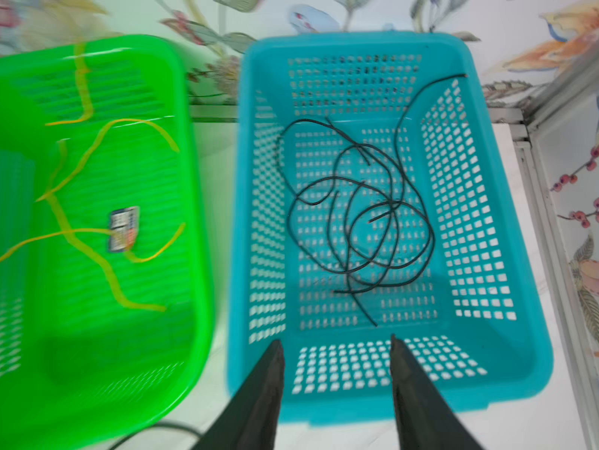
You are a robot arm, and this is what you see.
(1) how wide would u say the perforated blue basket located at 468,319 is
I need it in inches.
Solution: 10.3in.
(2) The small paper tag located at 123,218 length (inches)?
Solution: 2.1in.
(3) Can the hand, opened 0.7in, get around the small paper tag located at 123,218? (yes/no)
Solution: No.
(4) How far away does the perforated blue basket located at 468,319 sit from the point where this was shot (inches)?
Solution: 10.9in.
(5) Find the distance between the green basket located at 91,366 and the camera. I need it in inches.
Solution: 11.0in.
